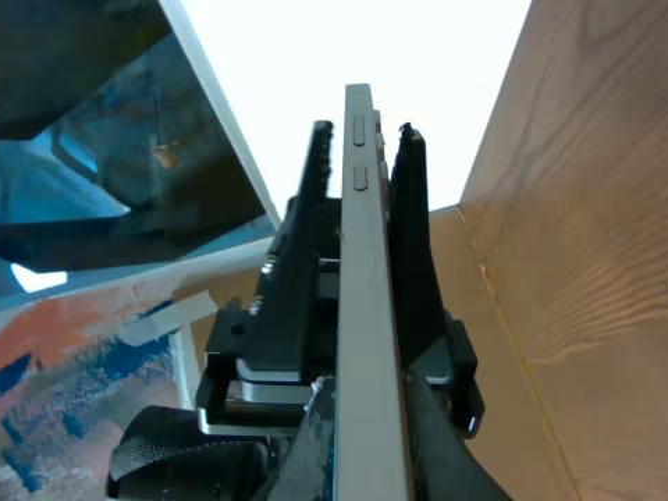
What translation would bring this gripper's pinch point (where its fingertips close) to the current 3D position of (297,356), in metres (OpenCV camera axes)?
(-0.016, -0.003, 0.040)

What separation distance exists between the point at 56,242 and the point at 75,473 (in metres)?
0.39

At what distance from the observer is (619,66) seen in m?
0.37

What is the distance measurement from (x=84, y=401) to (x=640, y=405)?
2.784ft

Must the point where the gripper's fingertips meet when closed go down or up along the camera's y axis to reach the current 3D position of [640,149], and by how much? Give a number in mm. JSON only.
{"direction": "up", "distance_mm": 123}

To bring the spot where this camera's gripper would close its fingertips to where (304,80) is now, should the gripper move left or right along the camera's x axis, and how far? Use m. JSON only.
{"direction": "left", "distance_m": 0.039}

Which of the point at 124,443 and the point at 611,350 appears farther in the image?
the point at 611,350

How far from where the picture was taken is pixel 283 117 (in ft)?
1.86

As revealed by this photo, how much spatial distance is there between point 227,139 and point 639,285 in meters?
0.52

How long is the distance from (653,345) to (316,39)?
0.46m

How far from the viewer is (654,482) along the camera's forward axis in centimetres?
48.9

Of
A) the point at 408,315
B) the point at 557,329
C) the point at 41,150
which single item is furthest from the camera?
the point at 557,329

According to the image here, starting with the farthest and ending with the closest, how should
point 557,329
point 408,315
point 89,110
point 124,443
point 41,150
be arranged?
1. point 557,329
2. point 41,150
3. point 89,110
4. point 124,443
5. point 408,315

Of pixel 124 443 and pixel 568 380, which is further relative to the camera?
pixel 568 380

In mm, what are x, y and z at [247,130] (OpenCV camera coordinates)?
(-109, -153, 578)

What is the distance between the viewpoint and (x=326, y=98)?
550 millimetres

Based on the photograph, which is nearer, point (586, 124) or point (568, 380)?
point (586, 124)

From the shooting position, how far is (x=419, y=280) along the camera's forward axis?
0.13 meters

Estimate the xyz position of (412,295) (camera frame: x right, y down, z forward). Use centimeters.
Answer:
(2.4, 1.3, 13.4)

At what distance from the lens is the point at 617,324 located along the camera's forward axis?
48.3 centimetres

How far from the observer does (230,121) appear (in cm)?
56.0

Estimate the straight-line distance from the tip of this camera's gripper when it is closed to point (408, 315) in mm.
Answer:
45

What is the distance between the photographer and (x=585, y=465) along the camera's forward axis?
0.66 metres

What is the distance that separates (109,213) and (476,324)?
0.66 metres

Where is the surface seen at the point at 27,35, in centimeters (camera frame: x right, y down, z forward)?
(-29.1, -20.5, 44.3)

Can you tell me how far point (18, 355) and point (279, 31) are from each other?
2.528ft

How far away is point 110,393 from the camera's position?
32.01 inches
